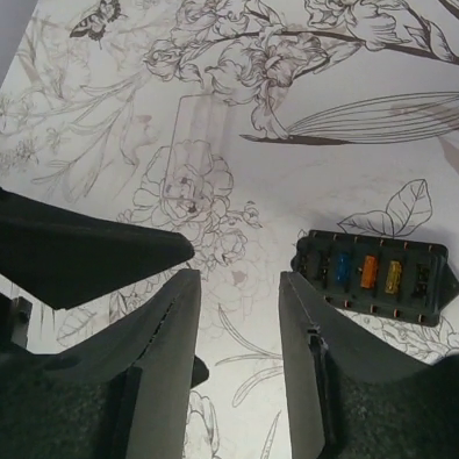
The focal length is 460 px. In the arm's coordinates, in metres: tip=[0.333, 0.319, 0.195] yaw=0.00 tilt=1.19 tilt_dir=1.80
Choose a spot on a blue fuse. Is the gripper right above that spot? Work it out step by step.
Blue fuse: at (343, 258)
Where the gripper would land: (368, 310)
Error right in the image ≈ -0.009 m
Error up in the image ≈ 0.031 m
Image right, in the arm's axes = (cos(yaw), sin(yaw)) = (cos(0.00), sin(0.00)) = (1.000, 0.000)
Image up, in the arm's axes = (-sin(yaw), cos(yaw)) = (0.000, 1.000)
Move = error right × image right + error up × image up = -0.009 × (1.000, 0.000) + 0.031 × (0.000, 1.000) = (-0.009, 0.031) m
Goal = tip + move = (0.333, 0.319) + (-0.009, 0.031) = (0.324, 0.350) m
Length of the move = √((-0.009)² + 0.031²) = 0.032 m
Lined up (within 0.02 m)? 0.032 ≥ 0.02, so no
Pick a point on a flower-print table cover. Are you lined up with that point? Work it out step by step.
Flower-print table cover: at (209, 94)
Where the gripper would land: (368, 310)
Error right in the image ≈ -0.134 m
Error up in the image ≈ 0.198 m
Image right, in the arm's axes = (cos(yaw), sin(yaw)) = (cos(0.00), sin(0.00)) = (1.000, 0.000)
Image up, in the arm's axes = (-sin(yaw), cos(yaw)) = (0.000, 1.000)
Move = error right × image right + error up × image up = -0.134 × (1.000, 0.000) + 0.198 × (0.000, 1.000) = (-0.134, 0.198) m
Goal = tip + move = (0.333, 0.319) + (-0.134, 0.198) = (0.199, 0.517) m
Length of the move = √((-0.134)² + 0.198²) = 0.239 m
Lined up (within 0.02 m)? 0.239 ≥ 0.02, so no
